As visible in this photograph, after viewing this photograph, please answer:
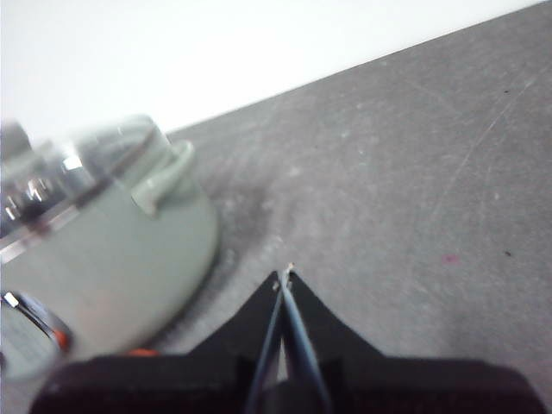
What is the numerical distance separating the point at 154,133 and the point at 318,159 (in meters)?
0.210

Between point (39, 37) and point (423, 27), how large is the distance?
74.6 cm

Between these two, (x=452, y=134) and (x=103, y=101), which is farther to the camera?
(x=103, y=101)

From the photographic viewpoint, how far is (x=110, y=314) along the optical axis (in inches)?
11.25

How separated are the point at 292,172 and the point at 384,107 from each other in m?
0.160

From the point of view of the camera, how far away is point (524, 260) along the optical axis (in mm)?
252

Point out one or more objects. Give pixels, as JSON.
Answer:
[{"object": "pumpkin", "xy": [142, 352]}]

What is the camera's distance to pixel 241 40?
0.732 meters

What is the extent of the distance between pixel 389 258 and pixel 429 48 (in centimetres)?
46.9

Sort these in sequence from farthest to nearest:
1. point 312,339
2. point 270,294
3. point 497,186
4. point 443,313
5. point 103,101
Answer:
1. point 103,101
2. point 497,186
3. point 443,313
4. point 270,294
5. point 312,339

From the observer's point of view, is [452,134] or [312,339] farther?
[452,134]

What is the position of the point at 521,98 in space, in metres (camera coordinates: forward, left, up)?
(0.405, -0.247, 0.111)

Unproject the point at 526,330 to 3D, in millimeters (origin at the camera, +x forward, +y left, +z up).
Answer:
(216, -135, -69)

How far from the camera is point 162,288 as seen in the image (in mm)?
309

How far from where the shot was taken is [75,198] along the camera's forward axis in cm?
26.6

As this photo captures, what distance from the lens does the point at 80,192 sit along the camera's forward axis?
27.0 centimetres

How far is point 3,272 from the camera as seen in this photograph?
24.9 cm

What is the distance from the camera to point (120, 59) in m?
0.794
